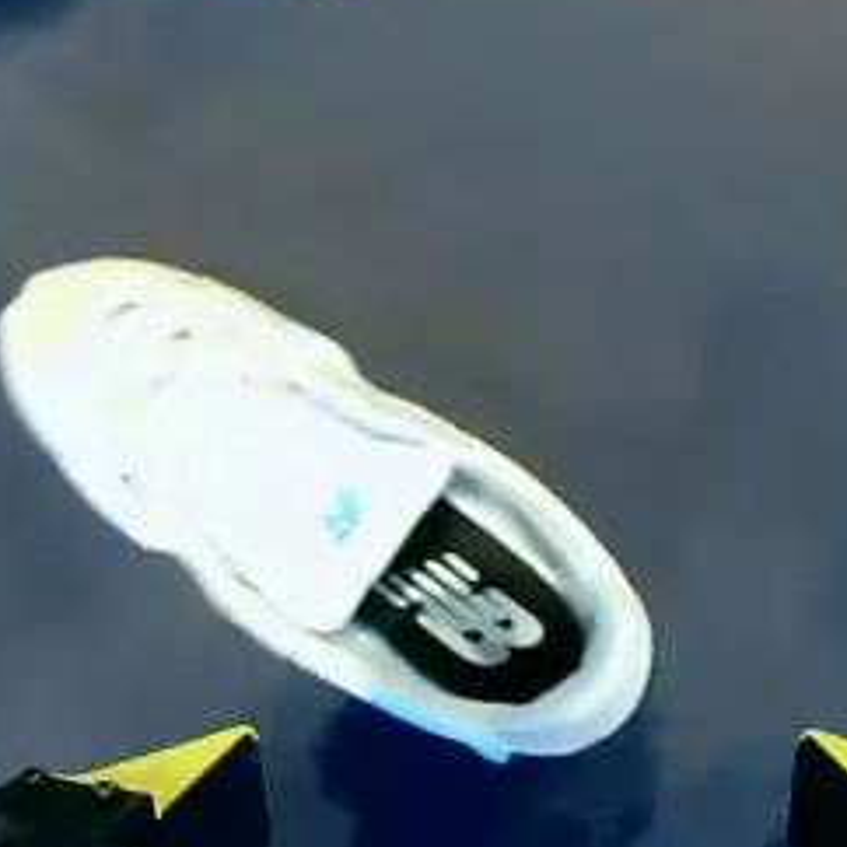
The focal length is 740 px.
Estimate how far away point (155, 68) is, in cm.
32.5
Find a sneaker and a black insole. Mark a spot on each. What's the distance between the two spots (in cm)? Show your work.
Sneaker: pixel (281, 498), depth ≈ 20.6 cm
Black insole: pixel (453, 607), depth ≈ 25.8 cm
Difference in the image plane ≈ 6.0 cm
Depth difference = 25.8 - 20.6 = 5.2 cm
Distance = √(difference in the image plane² + depth difference²) = √(6.0² + 5.2²) = 7.9 cm
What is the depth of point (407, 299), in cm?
32.3
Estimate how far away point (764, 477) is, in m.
0.333
